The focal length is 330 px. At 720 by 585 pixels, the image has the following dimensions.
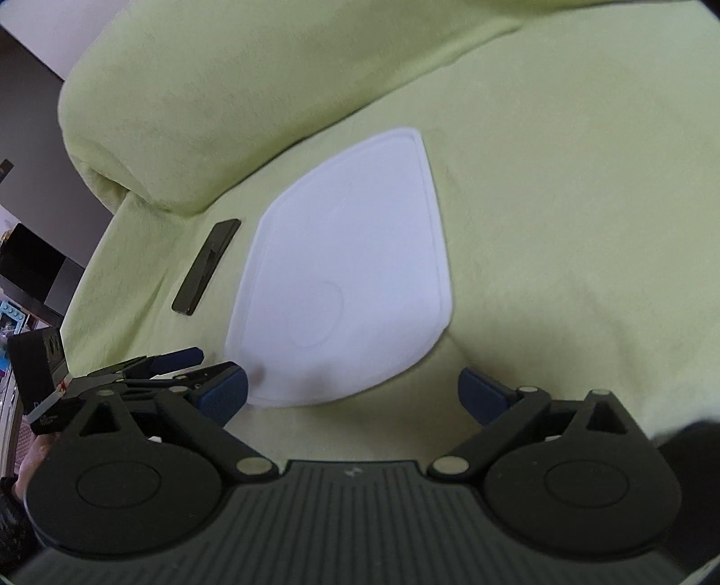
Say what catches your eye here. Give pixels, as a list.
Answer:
- tray (350,270)

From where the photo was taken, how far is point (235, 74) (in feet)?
1.254

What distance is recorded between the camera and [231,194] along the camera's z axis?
56.5 cm

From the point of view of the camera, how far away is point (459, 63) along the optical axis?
1.153 feet

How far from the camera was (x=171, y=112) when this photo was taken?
42.8 cm

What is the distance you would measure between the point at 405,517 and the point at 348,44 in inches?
18.42

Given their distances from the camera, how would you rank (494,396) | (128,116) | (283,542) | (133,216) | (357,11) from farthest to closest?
(133,216) → (128,116) → (357,11) → (494,396) → (283,542)

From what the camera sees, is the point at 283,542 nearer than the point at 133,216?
Yes

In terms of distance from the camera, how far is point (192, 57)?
35.3cm

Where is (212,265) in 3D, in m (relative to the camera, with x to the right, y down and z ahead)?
(-0.189, -0.035, 0.437)

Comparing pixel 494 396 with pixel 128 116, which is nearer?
pixel 494 396

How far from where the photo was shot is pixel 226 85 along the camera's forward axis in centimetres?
39.6

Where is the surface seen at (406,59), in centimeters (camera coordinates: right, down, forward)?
(7.4, -30.7, 36.6)

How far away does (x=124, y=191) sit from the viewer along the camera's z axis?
59.3 centimetres

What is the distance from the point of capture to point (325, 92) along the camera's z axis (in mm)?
413

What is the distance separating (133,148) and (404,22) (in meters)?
0.495

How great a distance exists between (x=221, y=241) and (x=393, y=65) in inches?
13.35

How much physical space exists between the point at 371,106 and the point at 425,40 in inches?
4.92
